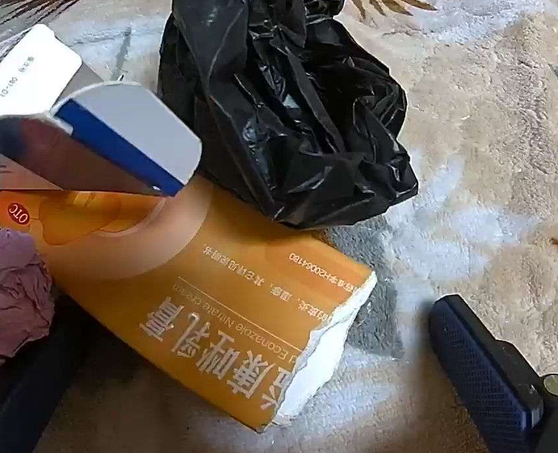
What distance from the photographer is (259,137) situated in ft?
0.268

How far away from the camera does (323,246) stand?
0.095 meters

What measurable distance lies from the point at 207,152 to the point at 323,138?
0.087 feet

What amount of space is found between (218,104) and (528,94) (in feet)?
0.493

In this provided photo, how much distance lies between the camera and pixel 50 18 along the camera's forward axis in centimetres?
17.8

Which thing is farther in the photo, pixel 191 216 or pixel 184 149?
pixel 191 216

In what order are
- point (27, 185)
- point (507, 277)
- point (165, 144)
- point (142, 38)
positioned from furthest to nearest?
point (142, 38) → point (507, 277) → point (27, 185) → point (165, 144)

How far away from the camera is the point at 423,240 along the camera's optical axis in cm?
12.0

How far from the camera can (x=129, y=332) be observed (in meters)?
0.081

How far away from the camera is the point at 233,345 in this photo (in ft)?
0.266

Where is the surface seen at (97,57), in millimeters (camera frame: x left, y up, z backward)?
(81, 75, -156)

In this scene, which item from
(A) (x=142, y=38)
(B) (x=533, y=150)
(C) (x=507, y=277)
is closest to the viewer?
(C) (x=507, y=277)

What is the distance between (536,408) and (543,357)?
0.146 ft

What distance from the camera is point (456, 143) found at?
0.459 ft

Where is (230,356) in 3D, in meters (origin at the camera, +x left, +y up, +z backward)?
(0.010, -0.027, -0.080)

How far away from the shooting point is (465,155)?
0.448ft

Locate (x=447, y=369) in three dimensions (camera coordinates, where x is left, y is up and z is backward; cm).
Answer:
(-4.4, -3.9, -9.6)

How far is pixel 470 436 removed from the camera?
89mm

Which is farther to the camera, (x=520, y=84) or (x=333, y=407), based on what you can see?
(x=520, y=84)

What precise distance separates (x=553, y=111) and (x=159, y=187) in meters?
0.169

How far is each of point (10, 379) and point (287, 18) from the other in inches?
4.05

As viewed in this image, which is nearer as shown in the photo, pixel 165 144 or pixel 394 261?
pixel 165 144
